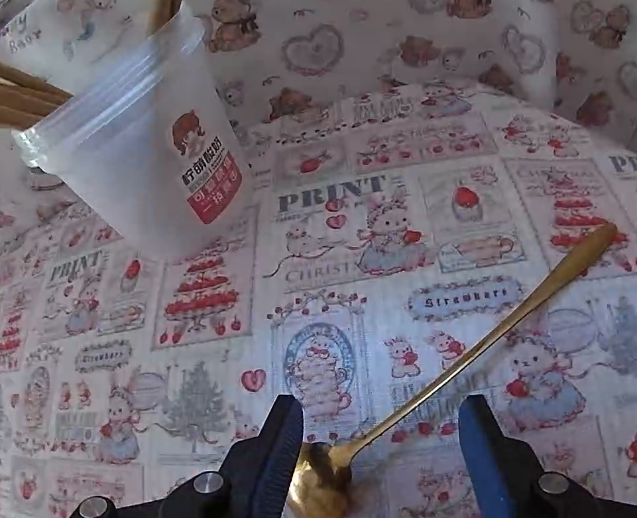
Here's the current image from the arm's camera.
| the surface at x=518, y=417 / the surface at x=370, y=159 distance (cm) | 14.1 |
| the surface at x=385, y=411 / the surface at x=192, y=446 distance (cm) | 7.8 |
| the surface at x=620, y=233 / the surface at x=358, y=428 distance (cm) | 14.0 |
| distance camera to the surface at x=385, y=411 (cm) | 13.1 |
